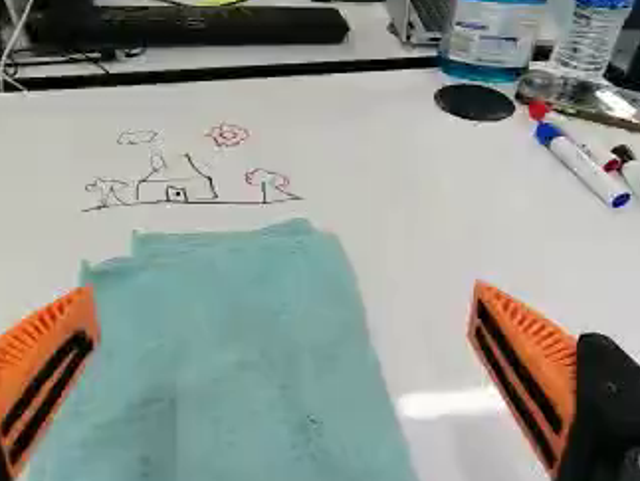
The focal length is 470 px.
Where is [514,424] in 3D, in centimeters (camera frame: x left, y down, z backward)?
(-10.7, 10.1, -28.4)

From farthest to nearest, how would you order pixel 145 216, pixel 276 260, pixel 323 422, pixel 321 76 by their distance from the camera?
pixel 321 76 > pixel 145 216 > pixel 276 260 > pixel 323 422

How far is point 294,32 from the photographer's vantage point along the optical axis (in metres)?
0.640

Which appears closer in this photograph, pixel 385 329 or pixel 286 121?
pixel 385 329

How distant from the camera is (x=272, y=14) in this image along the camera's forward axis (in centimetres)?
66.9

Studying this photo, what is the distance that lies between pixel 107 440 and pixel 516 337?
8.18 inches

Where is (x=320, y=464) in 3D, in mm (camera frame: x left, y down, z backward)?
(1, 112, -252)

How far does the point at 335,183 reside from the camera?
0.439 meters

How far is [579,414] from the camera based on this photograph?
0.125 meters

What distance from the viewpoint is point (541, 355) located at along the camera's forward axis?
14.3 cm

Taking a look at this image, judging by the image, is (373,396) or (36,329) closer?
(36,329)

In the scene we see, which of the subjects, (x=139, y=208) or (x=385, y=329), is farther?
(x=139, y=208)

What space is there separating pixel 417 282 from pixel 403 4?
446mm

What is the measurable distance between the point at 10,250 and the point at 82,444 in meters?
0.190

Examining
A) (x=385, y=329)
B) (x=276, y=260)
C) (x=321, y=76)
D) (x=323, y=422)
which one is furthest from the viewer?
(x=321, y=76)

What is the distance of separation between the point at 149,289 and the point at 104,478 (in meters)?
0.118

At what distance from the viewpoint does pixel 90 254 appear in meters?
0.357

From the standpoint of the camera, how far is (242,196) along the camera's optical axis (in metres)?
0.417

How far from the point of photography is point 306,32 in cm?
64.2

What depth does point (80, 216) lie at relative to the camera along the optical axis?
1.269 feet

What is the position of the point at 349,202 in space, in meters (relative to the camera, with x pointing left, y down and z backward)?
(-0.025, -0.034, -0.419)

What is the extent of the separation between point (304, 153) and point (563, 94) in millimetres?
323

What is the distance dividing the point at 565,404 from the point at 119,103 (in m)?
0.533
